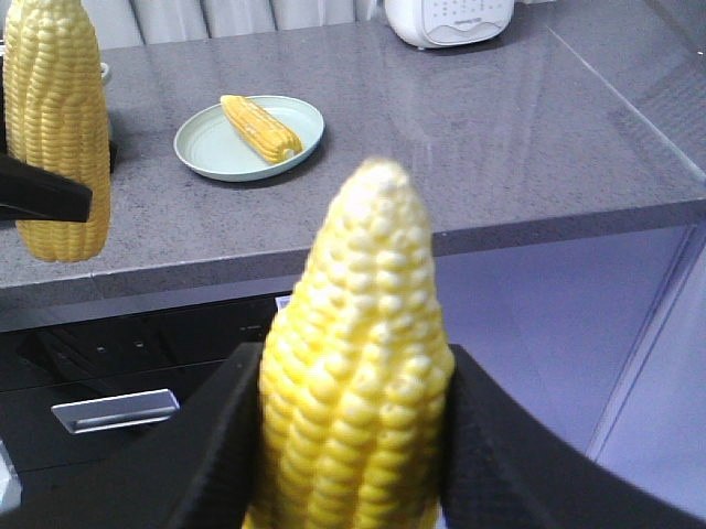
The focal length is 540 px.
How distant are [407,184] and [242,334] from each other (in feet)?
1.878

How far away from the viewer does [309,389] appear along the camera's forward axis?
0.095 meters

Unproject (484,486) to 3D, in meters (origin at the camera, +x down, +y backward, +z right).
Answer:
(0.035, -0.080, 0.019)

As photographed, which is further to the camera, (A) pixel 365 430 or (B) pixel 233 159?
(B) pixel 233 159

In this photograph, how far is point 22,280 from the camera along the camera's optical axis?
1.865ft

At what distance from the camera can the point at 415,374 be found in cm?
9.8

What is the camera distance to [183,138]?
29.28 inches

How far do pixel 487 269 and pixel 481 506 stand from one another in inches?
22.69

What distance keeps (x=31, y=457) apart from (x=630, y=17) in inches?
47.40

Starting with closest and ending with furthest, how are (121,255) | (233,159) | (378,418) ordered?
(378,418) → (121,255) → (233,159)

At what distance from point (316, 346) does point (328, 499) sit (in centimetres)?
2.7

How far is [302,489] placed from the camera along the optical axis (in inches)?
3.89

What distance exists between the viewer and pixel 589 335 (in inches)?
31.99

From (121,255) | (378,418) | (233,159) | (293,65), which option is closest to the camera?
(378,418)

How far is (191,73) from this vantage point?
3.163 feet

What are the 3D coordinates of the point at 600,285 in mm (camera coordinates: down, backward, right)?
(51, -714, 323)

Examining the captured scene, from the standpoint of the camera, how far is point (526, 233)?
59.8 cm

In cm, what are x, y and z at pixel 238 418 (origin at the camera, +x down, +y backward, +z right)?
(2.8, -8.9, -1.8)

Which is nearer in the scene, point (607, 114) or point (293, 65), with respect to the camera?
point (607, 114)

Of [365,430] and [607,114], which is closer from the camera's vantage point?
[365,430]

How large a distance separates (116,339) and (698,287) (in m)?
0.709

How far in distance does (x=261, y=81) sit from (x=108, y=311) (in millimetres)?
482

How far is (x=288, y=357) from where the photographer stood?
100 mm
